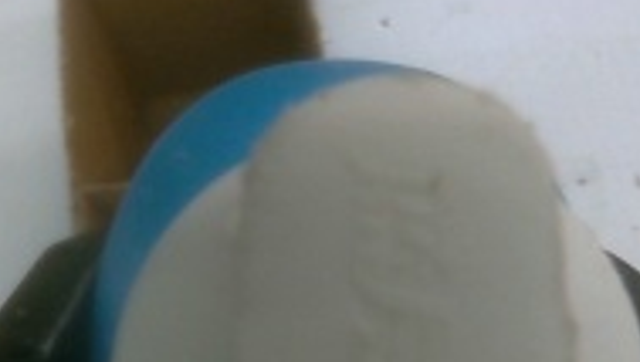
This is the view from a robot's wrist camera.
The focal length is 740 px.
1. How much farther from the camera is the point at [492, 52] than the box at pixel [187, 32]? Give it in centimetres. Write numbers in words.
eight centimetres
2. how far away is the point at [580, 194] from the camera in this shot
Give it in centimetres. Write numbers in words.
forty-four centimetres
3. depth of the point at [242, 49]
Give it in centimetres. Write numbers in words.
forty centimetres
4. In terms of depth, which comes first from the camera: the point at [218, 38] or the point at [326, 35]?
the point at [218, 38]
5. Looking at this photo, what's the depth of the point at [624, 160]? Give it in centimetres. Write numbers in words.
forty-four centimetres
